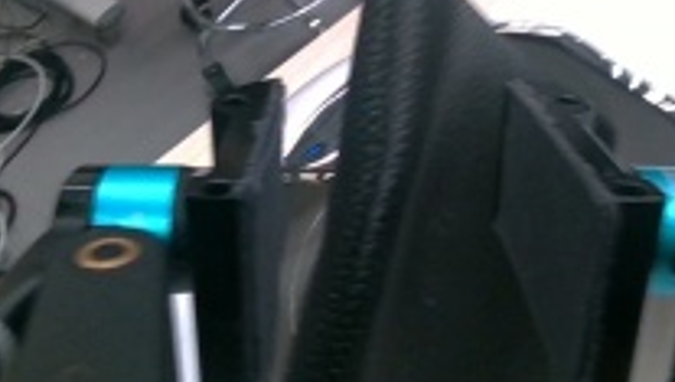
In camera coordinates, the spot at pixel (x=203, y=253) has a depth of 0.085 meters.
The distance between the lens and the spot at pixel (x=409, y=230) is 0.132 meters.
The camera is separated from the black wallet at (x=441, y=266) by 0.139 meters.
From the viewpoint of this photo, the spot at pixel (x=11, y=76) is 1.417 meters away.
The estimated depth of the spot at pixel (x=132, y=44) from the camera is 1.404 meters.
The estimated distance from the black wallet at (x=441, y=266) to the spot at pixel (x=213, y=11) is 1.280 meters.
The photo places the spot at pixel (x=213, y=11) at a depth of 1.340 meters.
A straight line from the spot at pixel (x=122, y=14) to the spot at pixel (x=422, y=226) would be 1.398 meters long.
